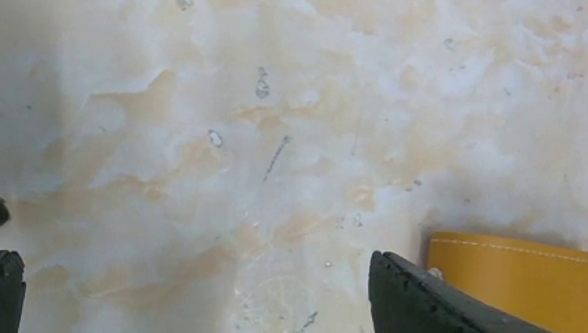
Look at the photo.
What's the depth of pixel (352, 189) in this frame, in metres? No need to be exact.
Roughly 0.21 m.
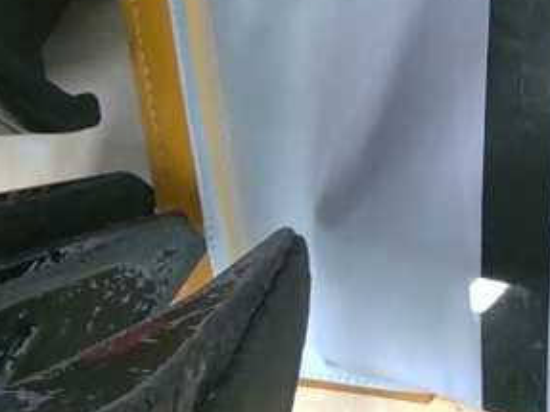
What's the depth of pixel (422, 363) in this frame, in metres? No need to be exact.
Roughly 0.15 m.
